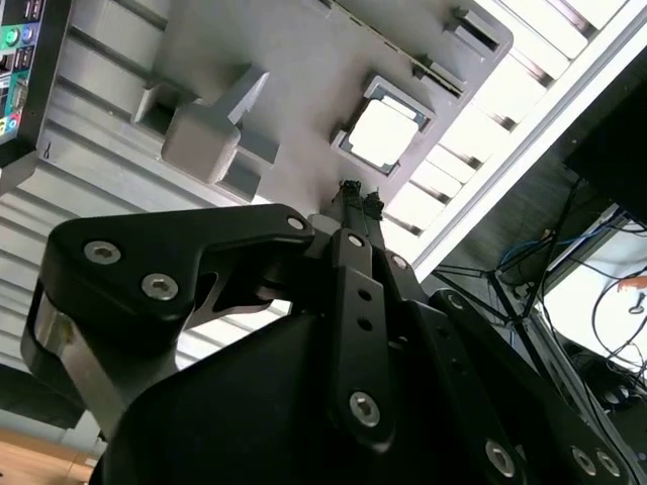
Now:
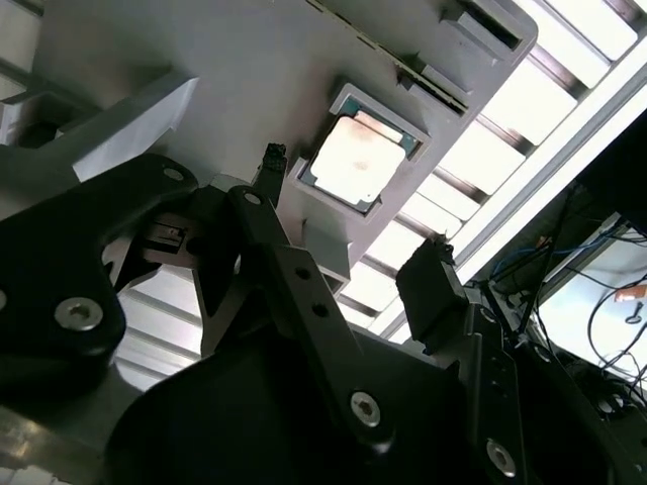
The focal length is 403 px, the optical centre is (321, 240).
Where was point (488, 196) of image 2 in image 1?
[482, 163]
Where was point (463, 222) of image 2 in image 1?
[462, 184]
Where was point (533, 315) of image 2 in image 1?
[538, 304]
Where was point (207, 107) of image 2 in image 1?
[274, 94]
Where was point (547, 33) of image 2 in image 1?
[521, 38]
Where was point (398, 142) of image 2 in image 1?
[413, 119]
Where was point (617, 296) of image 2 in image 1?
[619, 286]
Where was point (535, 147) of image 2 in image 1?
[516, 124]
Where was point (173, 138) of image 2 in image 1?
[246, 117]
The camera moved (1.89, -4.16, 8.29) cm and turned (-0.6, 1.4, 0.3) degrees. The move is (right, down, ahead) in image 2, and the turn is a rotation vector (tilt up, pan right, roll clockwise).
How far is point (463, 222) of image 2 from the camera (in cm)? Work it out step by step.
In image 1: (462, 184)
Lens distortion: small
Corrected for the turn = (462, 184) rotated by (0.6, -1.4, -0.3) degrees = (451, 179)
Disparity in y = 179 - 222 = -43 px
Pixels from centre = 179 - 240 = -61 px
Depth = (focal length · move down - pixels from centre · move ahead) / disparity = (403 · (-4.16) - (-61) · 8.29) / (-43) = (-1676.48 - (-505.69)) / (-43) = -1170.79 / (-43) = 27.2 cm
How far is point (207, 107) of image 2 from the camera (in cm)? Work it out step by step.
In image 1: (274, 94)
Lens distortion: small
Corrected for the turn = (274, 94) rotated by (0.6, -1.4, -0.3) degrees = (263, 89)
Disparity in x = 263 - 207 = 56 px
Pixels from centre = 263 - 321 = -58 px
Depth = (focal length · move right - pixels from centre · move ahead) / disparity = (403 · 1.89 - (-58) · 8.29) / 56 = (761.67 - (-480.82)) / 56 = 1242.49 / 56 = 22.2 cm
